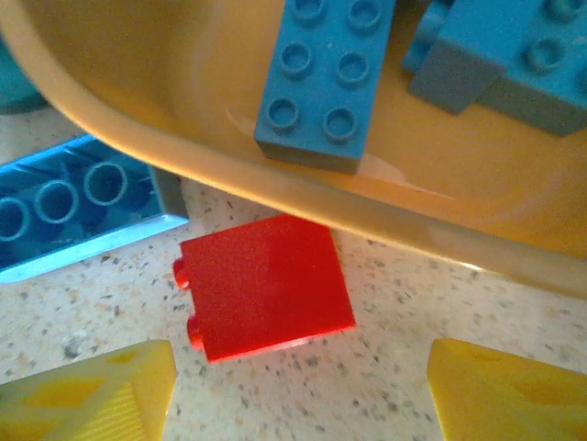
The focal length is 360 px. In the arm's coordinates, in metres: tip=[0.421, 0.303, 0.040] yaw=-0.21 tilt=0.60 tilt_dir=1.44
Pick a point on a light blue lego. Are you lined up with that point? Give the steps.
Light blue lego: pixel (73, 216)
Going straight down, the gripper lands at: (304, 340)
Error right in the image ≈ -0.066 m
Error up in the image ≈ 0.039 m
Image right, in the arm's axes = (cos(yaw), sin(yaw)) = (cos(-0.21), sin(-0.21)) = (0.978, -0.208)
Image up, in the arm's axes = (-sin(yaw), cos(yaw)) = (0.208, 0.978)
Move = error right * image right + error up * image up = -0.066 * (0.978, -0.208) + 0.039 * (0.208, 0.978) = (-0.056, 0.052) m
Target = tip + move = (0.421, 0.303) + (-0.056, 0.052) = (0.365, 0.355) m
Length of the move = sqrt((-0.056)^2 + 0.052^2) = 0.076 m
Lined up (within 0.02 m)? 0.076 >= 0.02, so no
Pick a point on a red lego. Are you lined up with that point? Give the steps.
Red lego: pixel (266, 285)
Going straight down, the gripper lands at: (304, 340)
Error right in the image ≈ -0.007 m
Error up in the image ≈ 0.019 m
Image right, in the arm's axes = (cos(yaw), sin(yaw)) = (cos(-0.21), sin(-0.21)) = (0.978, -0.208)
Image up, in the arm's axes = (-sin(yaw), cos(yaw)) = (0.208, 0.978)
Move = error right * image right + error up * image up = -0.007 * (0.978, -0.208) + 0.019 * (0.208, 0.978) = (-0.003, 0.020) m
Target = tip + move = (0.421, 0.303) + (-0.003, 0.020) = (0.418, 0.323) m
Length of the move = sqrt((-0.003)^2 + 0.020^2) = 0.02022 m
Lined up (within 0.02 m)? 0.02022 >= 0.02, so no
